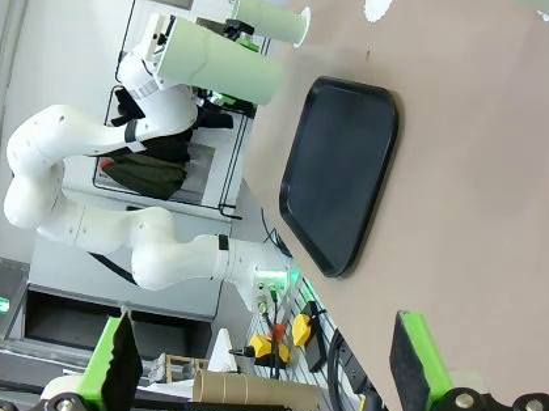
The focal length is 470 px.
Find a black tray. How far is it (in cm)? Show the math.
Position in the image: (347, 131)
Endpoints: (310, 256), (361, 84)
Size in pixels = √((361 − 310)² + (256 − 84)²) = 179 px
Real size ≈ 26.6 cm
Depth = focal length × real size / size in pixels = 470 × 26.6 / 179 = 69.8 cm
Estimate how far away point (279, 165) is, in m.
0.977
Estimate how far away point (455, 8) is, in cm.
47.6
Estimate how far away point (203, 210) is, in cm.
468.8
